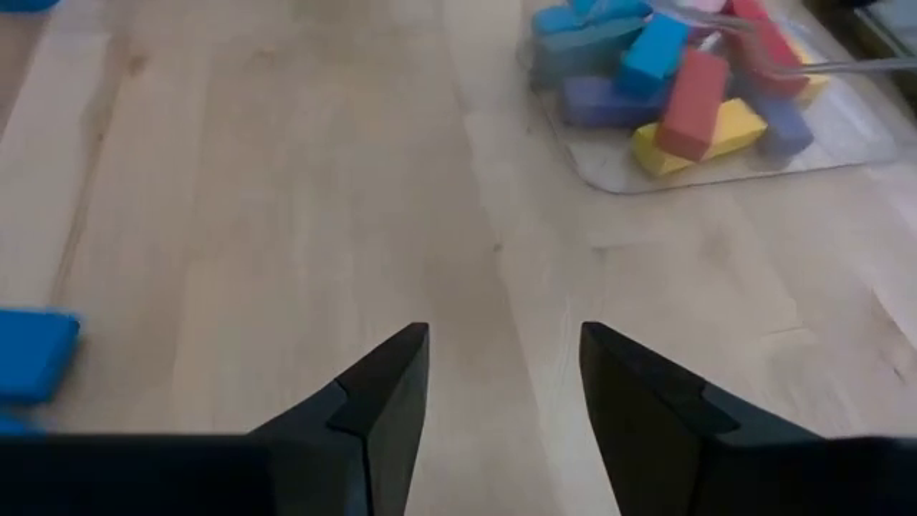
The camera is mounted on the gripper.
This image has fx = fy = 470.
From the camera's perspective, does the yellow block at pixel (x=740, y=126) sit right or left of the hand?
1: right 2: left
-> 1
For the gripper to line itself up with the light blue block at pixel (x=654, y=55), does it need to move left or right?
1: right 2: left
-> 1
gripper close to the red block at pixel (x=685, y=129): should it move right or left to line up?
1: right 2: left
-> 1
